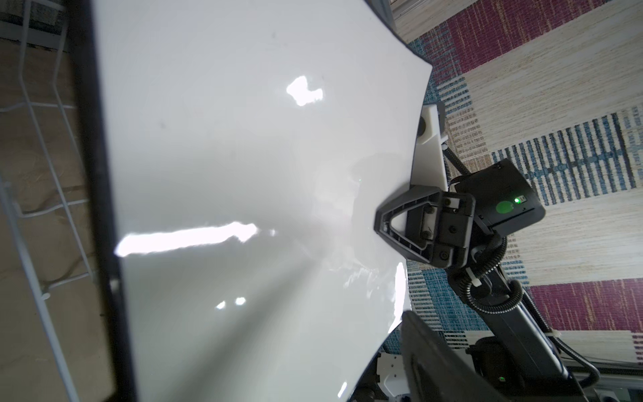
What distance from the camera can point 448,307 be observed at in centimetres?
72.2

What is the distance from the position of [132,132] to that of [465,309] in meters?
0.911

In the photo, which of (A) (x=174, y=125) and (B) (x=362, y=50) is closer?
(A) (x=174, y=125)

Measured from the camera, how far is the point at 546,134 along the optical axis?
52.8cm

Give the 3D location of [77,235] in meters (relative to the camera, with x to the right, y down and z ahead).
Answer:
(-0.271, 0.045, 0.263)

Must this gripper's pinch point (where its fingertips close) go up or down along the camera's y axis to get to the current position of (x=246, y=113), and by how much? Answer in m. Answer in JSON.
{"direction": "up", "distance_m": 0.070}

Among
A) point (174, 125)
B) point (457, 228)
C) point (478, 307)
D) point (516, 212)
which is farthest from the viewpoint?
point (478, 307)

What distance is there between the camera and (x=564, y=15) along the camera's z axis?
1.567ft

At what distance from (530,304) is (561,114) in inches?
17.96

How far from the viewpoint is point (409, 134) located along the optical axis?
0.189 meters

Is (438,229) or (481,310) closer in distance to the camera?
(438,229)

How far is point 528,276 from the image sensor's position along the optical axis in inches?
23.84

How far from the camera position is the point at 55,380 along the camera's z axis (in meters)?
0.228

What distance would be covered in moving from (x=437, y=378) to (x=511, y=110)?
2.290 feet

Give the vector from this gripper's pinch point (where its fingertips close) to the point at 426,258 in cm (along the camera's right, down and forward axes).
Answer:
(11.0, 0.4, 11.3)

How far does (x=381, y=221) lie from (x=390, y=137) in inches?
2.24

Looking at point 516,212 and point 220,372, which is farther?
point 516,212

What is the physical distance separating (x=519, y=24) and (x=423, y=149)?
22.46 inches

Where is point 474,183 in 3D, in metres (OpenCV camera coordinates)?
(0.191, -0.012, 0.258)

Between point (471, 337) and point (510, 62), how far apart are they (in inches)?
29.26

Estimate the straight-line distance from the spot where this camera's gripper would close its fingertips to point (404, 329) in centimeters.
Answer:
4.2

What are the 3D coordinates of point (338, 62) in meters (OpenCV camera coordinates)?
(0.011, -0.046, 0.084)

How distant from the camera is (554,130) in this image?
0.521m

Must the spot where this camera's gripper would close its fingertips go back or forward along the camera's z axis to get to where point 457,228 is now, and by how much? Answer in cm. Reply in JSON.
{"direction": "forward", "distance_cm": 11.0}

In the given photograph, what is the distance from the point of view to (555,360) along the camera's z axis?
306 millimetres

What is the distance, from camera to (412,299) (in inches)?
30.40

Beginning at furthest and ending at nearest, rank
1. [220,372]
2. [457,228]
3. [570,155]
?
[570,155], [457,228], [220,372]
